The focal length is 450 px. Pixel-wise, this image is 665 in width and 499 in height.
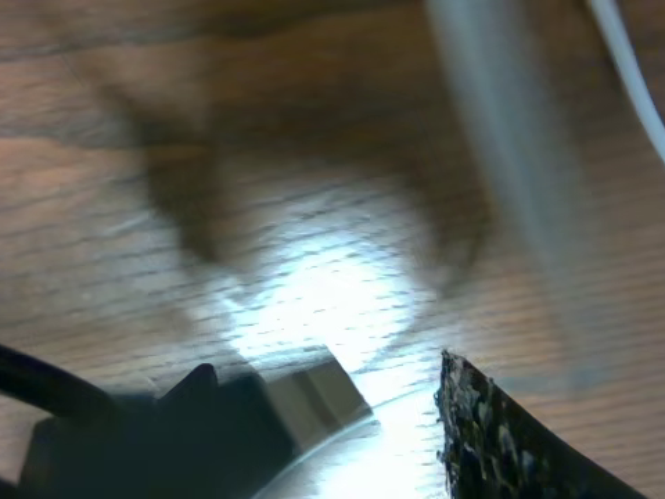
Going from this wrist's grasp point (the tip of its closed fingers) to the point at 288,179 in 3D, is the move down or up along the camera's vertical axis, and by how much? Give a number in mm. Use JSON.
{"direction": "up", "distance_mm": 50}

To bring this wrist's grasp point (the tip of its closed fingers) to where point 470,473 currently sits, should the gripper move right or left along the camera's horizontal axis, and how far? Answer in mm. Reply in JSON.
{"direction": "right", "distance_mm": 30}

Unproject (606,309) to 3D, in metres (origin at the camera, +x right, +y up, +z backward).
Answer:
(0.072, -0.016, -0.120)

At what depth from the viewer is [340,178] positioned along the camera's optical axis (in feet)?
0.340

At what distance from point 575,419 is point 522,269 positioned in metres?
0.056

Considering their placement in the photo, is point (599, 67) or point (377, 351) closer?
point (599, 67)

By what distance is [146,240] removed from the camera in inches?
4.27

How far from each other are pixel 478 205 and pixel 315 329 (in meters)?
0.052

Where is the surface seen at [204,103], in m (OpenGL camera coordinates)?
(-0.028, 0.032, -0.096)

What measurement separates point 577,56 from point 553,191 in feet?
0.096

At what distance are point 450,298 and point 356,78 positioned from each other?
0.059m

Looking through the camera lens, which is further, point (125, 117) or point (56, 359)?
point (56, 359)

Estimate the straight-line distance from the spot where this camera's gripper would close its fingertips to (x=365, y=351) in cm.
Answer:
3.1

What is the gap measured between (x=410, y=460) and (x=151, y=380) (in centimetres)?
8.3

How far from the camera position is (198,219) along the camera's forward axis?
107 mm

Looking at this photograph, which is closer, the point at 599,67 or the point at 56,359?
the point at 599,67

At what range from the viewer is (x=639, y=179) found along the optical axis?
105 mm

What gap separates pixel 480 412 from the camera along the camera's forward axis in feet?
0.273

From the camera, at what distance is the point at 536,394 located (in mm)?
131

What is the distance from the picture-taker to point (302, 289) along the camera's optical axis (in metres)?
0.115

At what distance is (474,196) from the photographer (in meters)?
0.106

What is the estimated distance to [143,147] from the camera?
9.9 centimetres

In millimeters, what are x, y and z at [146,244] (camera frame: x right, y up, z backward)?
(-46, 1, -109)

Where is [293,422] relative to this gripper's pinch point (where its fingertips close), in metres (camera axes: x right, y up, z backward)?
(-0.009, -0.017, -0.038)

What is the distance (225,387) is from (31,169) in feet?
0.244
